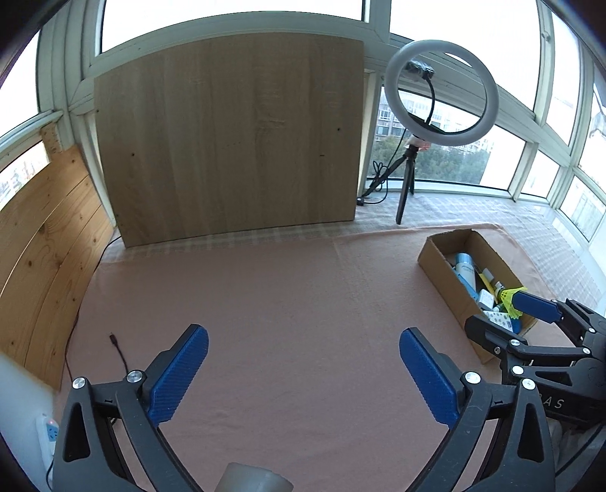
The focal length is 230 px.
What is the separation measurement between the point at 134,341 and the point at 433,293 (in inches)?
20.87

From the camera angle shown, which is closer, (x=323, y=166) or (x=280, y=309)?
(x=280, y=309)

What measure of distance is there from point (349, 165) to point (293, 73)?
223mm

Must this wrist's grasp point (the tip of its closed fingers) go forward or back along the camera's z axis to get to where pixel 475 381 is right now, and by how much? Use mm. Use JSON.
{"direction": "back", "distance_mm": 72}

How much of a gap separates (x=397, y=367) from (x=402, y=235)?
0.31 metres

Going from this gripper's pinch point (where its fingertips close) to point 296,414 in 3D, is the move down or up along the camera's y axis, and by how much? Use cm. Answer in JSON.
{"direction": "down", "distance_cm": 16.1}

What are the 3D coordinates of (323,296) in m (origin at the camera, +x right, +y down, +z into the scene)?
(0.031, 0.062, 0.379)

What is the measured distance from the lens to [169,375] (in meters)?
0.07

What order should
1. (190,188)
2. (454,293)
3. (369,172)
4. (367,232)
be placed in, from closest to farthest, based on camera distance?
(454,293)
(190,188)
(367,232)
(369,172)

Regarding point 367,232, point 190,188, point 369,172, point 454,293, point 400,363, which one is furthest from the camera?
point 369,172

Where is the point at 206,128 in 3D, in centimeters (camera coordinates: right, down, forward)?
(-17.9, -23.8, 35.3)

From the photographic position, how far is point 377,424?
0.766 ft

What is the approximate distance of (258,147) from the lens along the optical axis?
0.40 metres

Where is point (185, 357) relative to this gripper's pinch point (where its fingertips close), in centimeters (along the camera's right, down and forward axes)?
(-4.9, 0.7, -4.9)

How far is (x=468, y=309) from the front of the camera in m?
0.31

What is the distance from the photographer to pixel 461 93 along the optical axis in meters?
0.40

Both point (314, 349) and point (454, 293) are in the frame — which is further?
point (454, 293)

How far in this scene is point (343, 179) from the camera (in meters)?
0.47

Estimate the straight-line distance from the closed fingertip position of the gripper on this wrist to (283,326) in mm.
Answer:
218

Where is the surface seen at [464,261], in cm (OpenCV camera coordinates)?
(32.5, 0.7, 39.4)

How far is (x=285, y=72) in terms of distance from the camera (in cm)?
32.2

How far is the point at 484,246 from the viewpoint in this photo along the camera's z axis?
411 mm

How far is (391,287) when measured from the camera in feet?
1.29

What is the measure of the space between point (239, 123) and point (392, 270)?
1.307 ft

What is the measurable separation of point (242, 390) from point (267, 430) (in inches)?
2.55

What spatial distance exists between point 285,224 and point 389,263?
9.19 inches
